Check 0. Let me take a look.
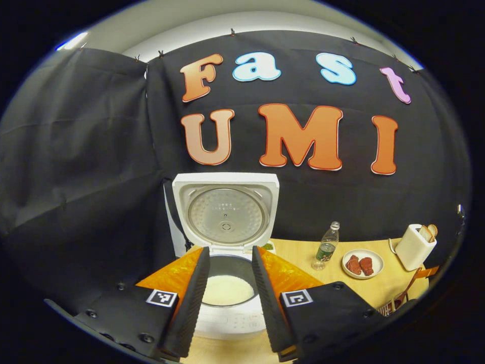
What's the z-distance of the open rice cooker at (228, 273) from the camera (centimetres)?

44 centimeters

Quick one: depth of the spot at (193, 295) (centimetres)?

7 centimeters

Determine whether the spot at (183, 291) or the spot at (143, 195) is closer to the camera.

the spot at (183, 291)

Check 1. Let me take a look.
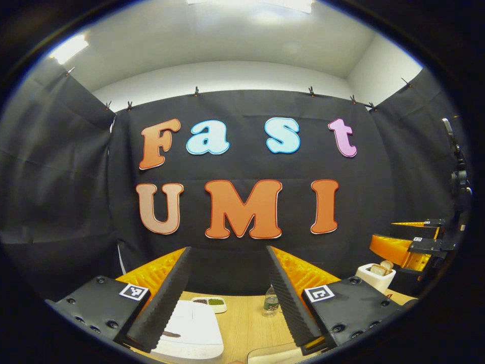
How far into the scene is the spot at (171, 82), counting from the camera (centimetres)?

105 centimeters

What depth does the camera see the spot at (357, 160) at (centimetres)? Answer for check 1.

68 centimeters

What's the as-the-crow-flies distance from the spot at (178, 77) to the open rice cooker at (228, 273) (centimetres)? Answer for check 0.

120 centimeters

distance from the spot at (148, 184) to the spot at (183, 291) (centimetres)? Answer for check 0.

97 centimeters

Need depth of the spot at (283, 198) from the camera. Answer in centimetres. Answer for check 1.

73 centimeters

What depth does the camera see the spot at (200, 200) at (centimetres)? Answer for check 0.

38 centimeters

